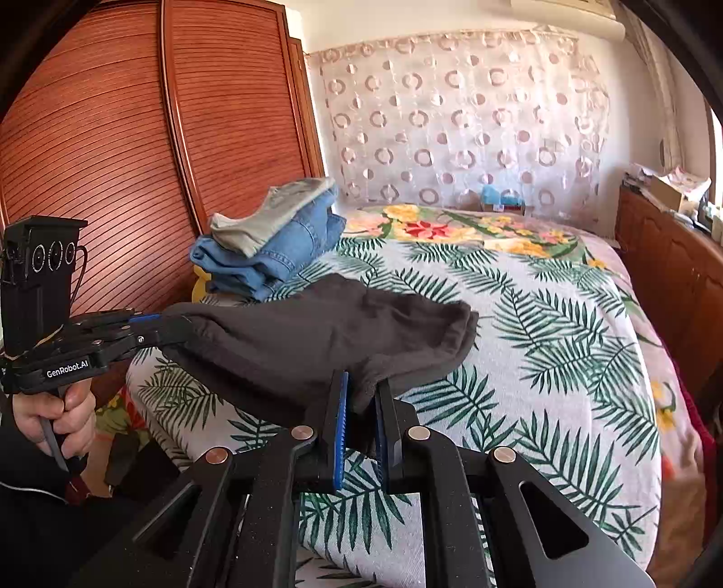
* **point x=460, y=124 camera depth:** 64 inches
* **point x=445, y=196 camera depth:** 80 inches
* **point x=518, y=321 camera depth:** 12 inches
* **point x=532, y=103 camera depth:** 50 inches
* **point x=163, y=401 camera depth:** 11 inches
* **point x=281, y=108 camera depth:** 43 inches
